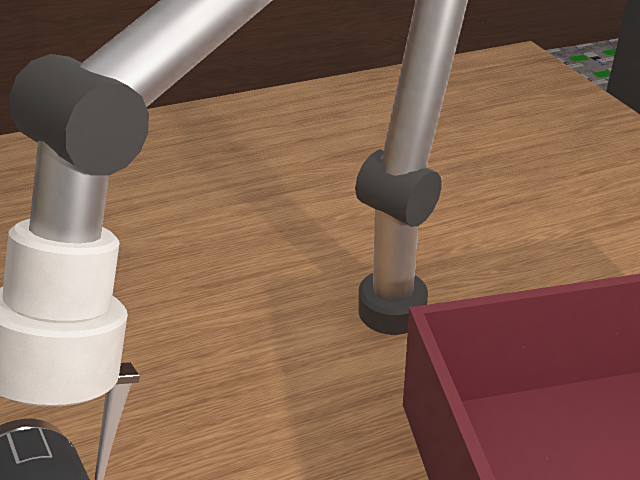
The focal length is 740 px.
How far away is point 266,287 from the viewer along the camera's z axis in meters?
0.804

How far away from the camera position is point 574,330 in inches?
25.21

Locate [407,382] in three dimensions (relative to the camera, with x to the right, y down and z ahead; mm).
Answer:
(75, 123, 641)

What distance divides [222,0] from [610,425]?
481mm

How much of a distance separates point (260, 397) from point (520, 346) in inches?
9.34

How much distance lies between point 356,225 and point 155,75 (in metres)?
0.495

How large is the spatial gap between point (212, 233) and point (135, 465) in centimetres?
32.4

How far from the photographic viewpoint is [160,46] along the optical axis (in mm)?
418

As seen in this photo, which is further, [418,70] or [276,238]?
[276,238]

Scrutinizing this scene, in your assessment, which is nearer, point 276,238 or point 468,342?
point 468,342

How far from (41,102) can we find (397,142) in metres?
0.322

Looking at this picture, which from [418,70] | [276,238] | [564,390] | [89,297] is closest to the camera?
[89,297]

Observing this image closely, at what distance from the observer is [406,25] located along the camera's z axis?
9.592 feet

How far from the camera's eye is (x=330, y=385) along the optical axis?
2.274ft

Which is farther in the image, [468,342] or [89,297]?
[468,342]

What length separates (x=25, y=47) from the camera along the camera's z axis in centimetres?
253.6

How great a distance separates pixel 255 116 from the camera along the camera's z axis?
1.110 meters

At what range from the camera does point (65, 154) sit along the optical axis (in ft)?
1.297

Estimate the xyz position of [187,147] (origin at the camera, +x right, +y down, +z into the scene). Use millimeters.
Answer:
(-186, -130, 1043)

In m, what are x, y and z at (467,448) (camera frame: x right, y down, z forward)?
(0.097, 0.138, 0.491)

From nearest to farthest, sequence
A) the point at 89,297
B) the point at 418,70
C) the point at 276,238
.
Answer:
the point at 89,297 < the point at 418,70 < the point at 276,238

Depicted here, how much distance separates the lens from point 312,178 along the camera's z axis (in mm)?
973

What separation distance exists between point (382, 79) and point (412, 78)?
60.0cm
